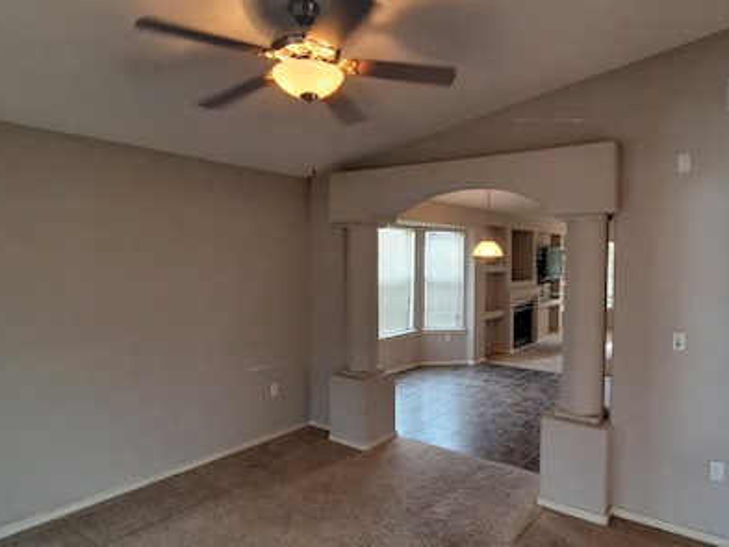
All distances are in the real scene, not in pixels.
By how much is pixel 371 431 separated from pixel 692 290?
2.76 metres

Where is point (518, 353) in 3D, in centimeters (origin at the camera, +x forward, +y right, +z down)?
(799, 262, 135)

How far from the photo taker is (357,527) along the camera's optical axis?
9.96 feet

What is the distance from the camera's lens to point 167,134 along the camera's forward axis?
343cm

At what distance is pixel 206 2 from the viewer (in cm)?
210

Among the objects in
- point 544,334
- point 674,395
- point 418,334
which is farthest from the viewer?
point 544,334

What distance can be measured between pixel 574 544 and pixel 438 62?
2.86 meters

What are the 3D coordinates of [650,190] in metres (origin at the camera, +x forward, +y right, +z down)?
(2.74, 1.73, -0.51)

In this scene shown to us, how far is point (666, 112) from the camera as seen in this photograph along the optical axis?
2.68 m

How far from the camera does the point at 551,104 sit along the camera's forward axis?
3160mm

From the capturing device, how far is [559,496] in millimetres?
3050

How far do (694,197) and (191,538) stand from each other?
11.6 ft

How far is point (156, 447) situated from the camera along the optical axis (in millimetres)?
3813

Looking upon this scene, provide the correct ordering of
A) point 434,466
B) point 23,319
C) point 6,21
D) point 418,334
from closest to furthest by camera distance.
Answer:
point 6,21
point 23,319
point 434,466
point 418,334

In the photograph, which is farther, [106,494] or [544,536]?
[106,494]

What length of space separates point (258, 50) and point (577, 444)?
2.80 metres

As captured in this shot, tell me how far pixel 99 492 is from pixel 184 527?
30.1 inches

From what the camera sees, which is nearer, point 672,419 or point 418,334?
point 672,419

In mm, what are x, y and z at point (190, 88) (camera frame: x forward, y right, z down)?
(2842, -921, -1009)

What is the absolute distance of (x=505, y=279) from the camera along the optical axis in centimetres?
808

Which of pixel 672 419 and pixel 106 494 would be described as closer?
pixel 672 419

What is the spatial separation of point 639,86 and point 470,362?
520 centimetres

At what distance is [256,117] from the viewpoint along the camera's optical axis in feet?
10.8
